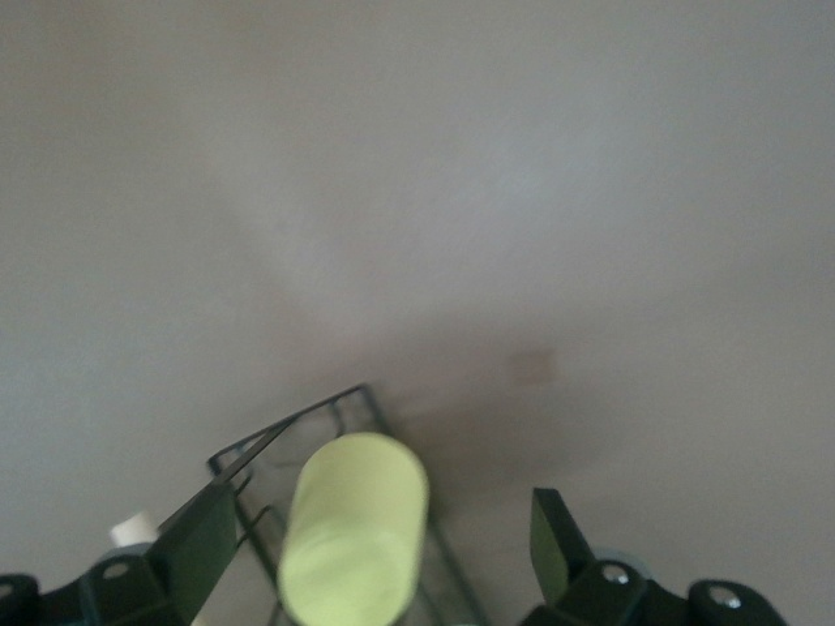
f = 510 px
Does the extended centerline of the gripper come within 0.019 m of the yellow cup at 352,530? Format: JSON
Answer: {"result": false}
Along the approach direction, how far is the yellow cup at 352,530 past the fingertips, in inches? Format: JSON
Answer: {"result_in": 1.6}
